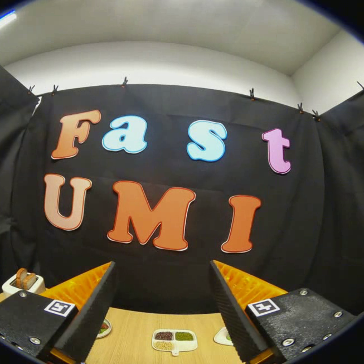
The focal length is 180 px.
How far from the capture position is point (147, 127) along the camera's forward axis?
0.863 m

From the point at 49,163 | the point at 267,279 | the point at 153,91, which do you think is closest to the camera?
the point at 267,279

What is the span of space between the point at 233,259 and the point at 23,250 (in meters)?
1.114

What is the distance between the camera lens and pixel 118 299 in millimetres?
647

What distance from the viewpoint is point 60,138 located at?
0.842 m

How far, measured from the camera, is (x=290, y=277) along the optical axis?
683 millimetres

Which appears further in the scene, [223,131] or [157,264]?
[223,131]

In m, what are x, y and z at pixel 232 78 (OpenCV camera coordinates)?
(0.484, -1.094, 1.384)

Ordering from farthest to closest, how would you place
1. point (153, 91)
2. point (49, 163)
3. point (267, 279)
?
point (153, 91)
point (49, 163)
point (267, 279)

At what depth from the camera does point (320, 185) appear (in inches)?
32.36

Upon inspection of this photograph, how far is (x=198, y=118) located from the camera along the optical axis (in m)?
0.884

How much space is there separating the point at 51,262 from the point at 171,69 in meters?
1.826

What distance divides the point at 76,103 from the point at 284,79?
2.101 metres

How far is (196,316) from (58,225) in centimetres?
83.2

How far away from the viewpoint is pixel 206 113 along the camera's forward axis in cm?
90.2

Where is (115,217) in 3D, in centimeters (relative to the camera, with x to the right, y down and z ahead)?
(-28.8, 17.5, 74.6)

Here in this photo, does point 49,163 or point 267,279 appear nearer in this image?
point 267,279

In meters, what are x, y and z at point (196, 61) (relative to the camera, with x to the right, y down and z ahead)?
(0.168, -1.339, 1.400)

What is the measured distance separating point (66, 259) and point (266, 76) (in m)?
2.420

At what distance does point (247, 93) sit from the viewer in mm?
1108

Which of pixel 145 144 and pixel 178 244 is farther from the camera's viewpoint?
pixel 145 144

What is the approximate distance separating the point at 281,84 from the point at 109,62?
5.708 feet

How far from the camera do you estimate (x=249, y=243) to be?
72.8cm
